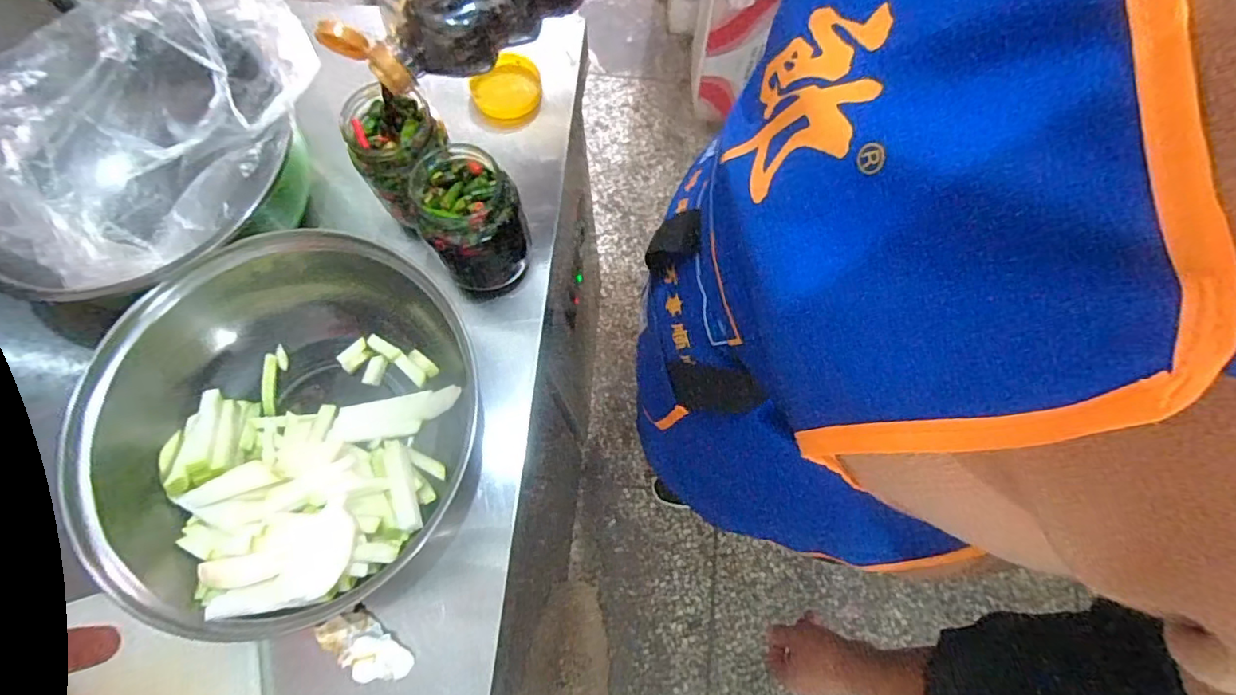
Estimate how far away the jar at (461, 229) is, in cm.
46.3
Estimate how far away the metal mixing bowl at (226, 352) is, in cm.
41.1
